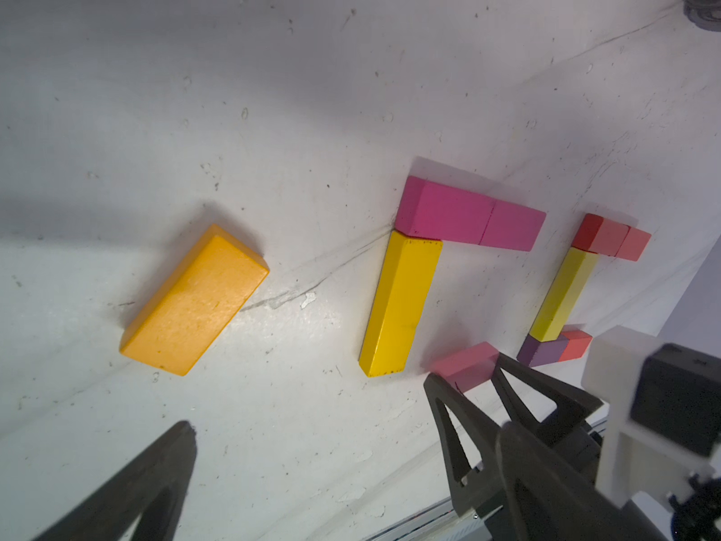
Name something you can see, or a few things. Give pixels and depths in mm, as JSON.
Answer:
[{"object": "purple block", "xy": [542, 350], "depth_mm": 309}, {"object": "yellow block", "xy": [563, 295], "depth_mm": 287}]

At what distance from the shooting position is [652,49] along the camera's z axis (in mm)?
225

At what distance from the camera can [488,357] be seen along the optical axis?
0.844 feet

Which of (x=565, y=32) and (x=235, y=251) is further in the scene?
(x=565, y=32)

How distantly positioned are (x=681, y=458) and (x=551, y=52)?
0.201 meters

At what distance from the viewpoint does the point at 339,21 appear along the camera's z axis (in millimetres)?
120

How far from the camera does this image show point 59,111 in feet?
0.302

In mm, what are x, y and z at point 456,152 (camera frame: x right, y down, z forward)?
(55, -63, 175)

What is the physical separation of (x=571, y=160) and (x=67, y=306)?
0.309 meters

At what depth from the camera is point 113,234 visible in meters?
0.112

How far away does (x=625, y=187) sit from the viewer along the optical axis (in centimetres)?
28.8

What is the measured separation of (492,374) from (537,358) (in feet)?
0.253

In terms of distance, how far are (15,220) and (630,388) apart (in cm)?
25.7

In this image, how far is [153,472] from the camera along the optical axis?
0.074 m

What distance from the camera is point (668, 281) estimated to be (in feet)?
1.536

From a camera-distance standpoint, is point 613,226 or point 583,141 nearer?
point 583,141

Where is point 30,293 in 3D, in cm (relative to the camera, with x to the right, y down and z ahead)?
(-12.1, 0.8, 10.7)

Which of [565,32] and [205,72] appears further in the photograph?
[565,32]
